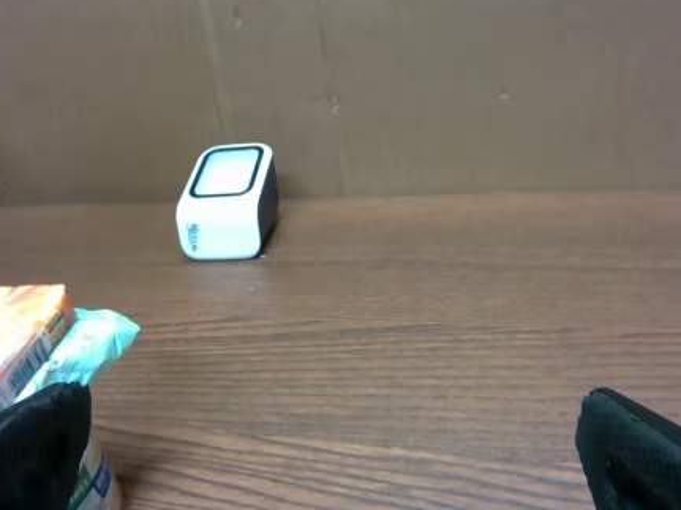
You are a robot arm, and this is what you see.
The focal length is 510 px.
Is the barcode located at (35, 359) left or right of the robot hand?
=> Left.
How far must you still advance to be level with the barcode located at (35, 359)?
=> ~11.4 cm.
